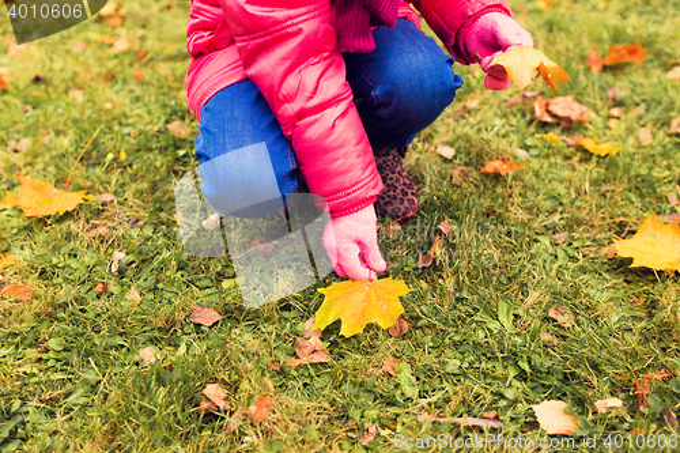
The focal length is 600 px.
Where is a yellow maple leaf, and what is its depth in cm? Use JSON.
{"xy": [361, 304], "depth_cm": 80.8}
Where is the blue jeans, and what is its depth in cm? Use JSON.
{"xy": [269, 155], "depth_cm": 84.7}
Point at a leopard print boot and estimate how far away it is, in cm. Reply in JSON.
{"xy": [395, 185], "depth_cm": 98.1}
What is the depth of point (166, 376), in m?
0.76
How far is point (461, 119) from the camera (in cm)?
120.4
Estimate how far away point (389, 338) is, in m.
0.82
